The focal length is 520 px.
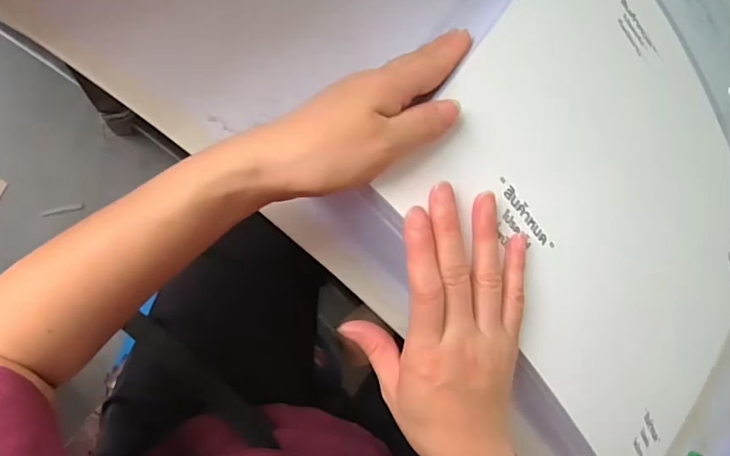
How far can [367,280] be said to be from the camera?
38.7 cm

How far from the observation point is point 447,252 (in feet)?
0.95

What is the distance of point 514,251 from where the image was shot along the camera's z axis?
0.32 m

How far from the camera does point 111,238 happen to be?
0.24m

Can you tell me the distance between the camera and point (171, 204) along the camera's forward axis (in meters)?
0.25

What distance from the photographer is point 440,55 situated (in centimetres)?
29.2

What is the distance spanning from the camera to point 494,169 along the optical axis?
316 mm

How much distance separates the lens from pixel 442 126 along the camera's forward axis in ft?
0.93

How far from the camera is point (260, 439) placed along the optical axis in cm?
37.4
